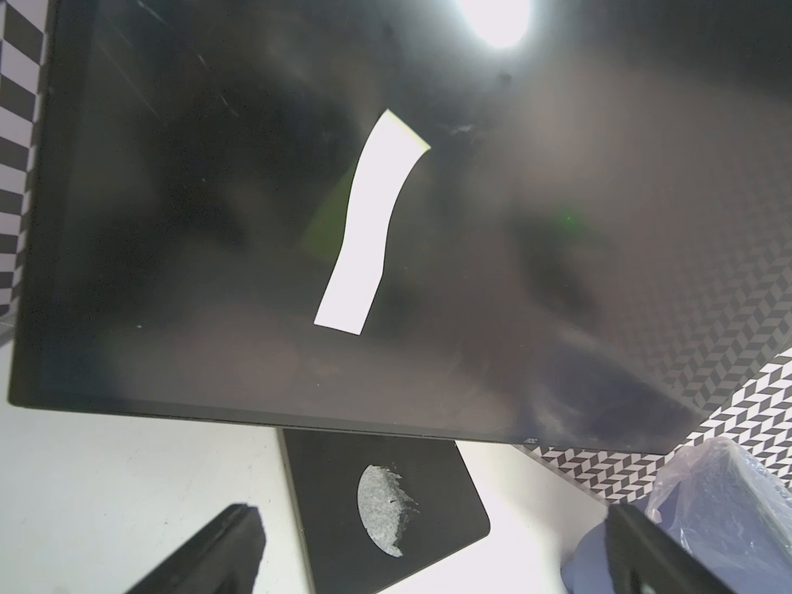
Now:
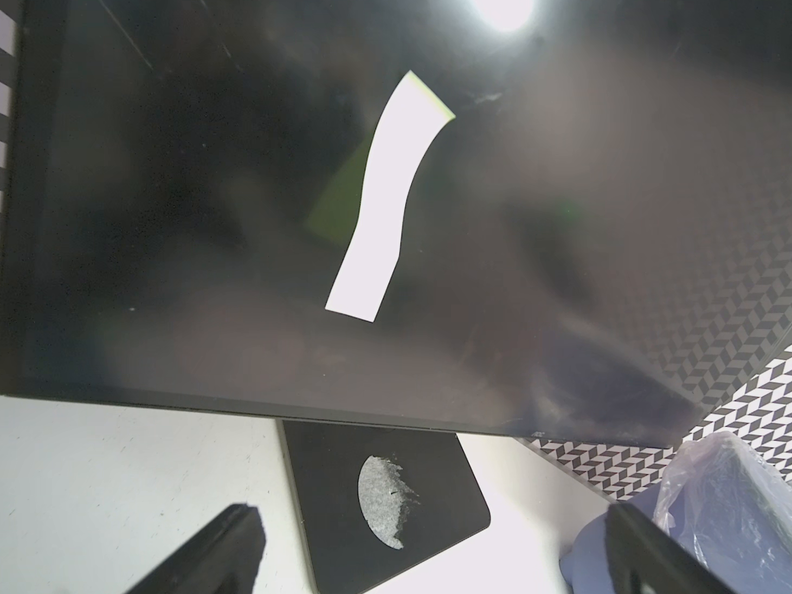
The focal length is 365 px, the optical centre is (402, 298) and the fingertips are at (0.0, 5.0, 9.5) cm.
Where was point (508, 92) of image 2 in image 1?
[480, 123]
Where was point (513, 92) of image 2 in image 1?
[484, 123]
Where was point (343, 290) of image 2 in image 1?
[330, 306]
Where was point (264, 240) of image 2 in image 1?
[259, 259]
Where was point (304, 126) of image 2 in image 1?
[294, 157]
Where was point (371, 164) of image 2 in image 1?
[354, 192]
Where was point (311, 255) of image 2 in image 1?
[302, 273]
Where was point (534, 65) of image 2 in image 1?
[504, 98]
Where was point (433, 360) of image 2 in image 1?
[424, 369]
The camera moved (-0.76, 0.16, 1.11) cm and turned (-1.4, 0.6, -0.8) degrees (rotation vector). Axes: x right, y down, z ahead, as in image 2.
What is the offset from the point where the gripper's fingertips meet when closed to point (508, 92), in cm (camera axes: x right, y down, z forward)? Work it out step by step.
In image 1: (480, 123)
Lens distortion: small
With the camera's turn undone = (480, 123) rotated by (1.4, -0.6, 0.8) degrees = (479, 113)
Shift in x = 479 - 508 = -29 px
Pixels from centre = 479 - 402 = 77 px
Depth = (focal length · move right - pixels from centre · move ahead) / shift = (365 · (-0.76) - 77 · 1.11) / (-29) = (-277.4 - 85.47) / (-29) = -362.87 / (-29) = 12.5 cm
Right of the camera ≈ 3.6 cm
Down from the camera ≈ -6.6 cm
From the fingertips = (right, down, depth) - fingertips = (3.6, -6.6, 12.5) - (0.0, 5.0, 9.5) = (3.6, -11.6, 3.0) cm
Would closing now pinch that exact spot? no
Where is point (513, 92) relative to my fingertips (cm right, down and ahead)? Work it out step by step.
In image 1: (484, 123)
Lens distortion: small
With the camera's turn undone = (484, 123) rotated by (1.4, -0.6, 0.8) degrees = (483, 113)
Shift in x = 483 - 513 = -30 px
Pixels from centre = 483 - 402 = 81 px
Depth = (focal length · move right - pixels from centre · move ahead) / shift = (365 · (-0.76) - 81 · 1.11) / (-30) = (-277.4 - 89.91) / (-30) = -367.31 / (-30) = 12.2 cm
Right of the camera ≈ 3.7 cm
Down from the camera ≈ -6.5 cm
From the fingertips = (right, down, depth) - fingertips = (3.7, -6.5, 12.2) - (0.0, 5.0, 9.5) = (3.7, -11.5, 2.7) cm
Would closing now pinch that exact spot? no
